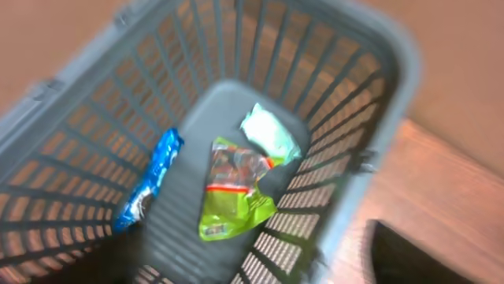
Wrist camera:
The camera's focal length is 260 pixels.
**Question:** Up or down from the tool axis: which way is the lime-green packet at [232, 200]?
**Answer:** down

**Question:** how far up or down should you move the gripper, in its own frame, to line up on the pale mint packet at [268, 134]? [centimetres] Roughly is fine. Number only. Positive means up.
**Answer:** -12

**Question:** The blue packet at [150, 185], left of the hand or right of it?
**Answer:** left

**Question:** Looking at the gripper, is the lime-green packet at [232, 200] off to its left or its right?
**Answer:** left

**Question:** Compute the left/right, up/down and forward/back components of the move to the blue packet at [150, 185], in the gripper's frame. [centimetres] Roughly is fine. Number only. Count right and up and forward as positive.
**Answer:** [-16, -17, +27]

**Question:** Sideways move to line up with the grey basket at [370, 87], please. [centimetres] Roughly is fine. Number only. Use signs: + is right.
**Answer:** +14

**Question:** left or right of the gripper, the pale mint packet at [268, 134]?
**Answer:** right

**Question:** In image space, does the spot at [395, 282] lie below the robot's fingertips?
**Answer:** yes

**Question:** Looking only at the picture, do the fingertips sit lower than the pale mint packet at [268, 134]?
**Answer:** yes

